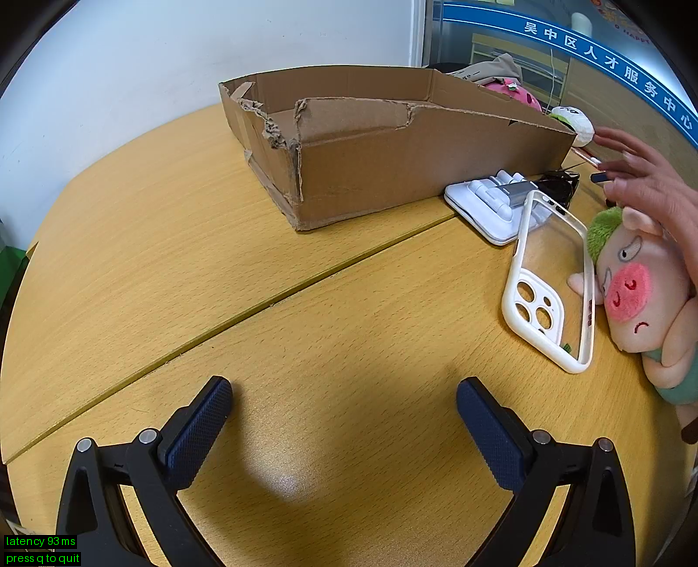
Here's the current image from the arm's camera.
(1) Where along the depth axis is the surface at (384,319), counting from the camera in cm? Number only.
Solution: 14.3
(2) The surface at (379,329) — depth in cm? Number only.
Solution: 13.9
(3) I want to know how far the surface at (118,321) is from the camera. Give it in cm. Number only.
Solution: 13.8
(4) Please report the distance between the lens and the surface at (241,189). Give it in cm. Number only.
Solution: 22.4
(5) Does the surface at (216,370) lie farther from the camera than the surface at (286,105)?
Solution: nope
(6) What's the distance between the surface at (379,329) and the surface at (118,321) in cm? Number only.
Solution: 17.7
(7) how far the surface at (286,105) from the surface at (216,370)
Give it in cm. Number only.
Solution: 37.3
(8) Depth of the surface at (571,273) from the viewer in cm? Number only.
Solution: 16.3
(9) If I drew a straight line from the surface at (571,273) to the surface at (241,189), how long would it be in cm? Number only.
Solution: 30.3
